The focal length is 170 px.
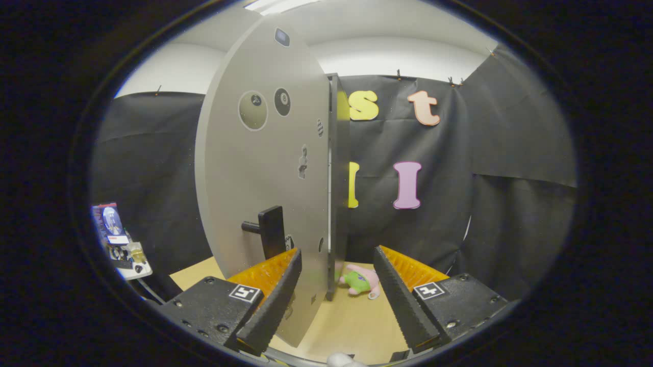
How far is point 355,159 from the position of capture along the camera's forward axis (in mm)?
946

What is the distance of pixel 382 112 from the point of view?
0.858 metres

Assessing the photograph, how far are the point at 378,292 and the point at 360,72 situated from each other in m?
1.512

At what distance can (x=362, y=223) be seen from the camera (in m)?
0.989

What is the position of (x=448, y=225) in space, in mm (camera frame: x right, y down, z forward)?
(719, 252, 833)

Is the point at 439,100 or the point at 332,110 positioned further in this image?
the point at 439,100

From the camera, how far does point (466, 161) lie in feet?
2.463

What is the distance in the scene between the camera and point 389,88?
0.822 metres

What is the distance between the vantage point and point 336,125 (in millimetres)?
425

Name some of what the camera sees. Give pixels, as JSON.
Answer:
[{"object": "wooden floor", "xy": [357, 326]}, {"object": "black booth wall", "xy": [148, 167]}, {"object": "shoe cabinet door", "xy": [260, 167]}, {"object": "small cluttered stand", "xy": [120, 244]}, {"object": "dark handle", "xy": [268, 231]}]

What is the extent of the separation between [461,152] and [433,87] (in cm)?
52.5

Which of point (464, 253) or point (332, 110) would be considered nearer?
point (332, 110)

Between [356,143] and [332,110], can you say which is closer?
[332,110]

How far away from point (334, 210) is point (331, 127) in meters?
0.267

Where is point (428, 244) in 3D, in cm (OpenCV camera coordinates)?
(61.8, 40.4, 89.3)

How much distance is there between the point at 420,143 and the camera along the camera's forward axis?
2.725 ft

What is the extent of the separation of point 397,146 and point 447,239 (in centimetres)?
75.1

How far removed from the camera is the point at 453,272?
2.530 ft
